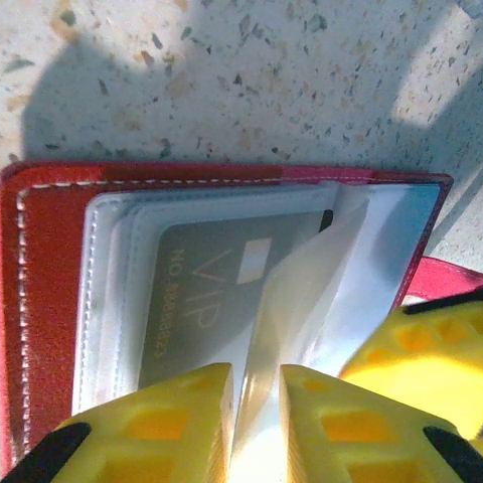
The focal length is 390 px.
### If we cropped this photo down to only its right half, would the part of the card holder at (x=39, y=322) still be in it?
no

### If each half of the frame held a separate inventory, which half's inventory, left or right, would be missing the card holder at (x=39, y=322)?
right

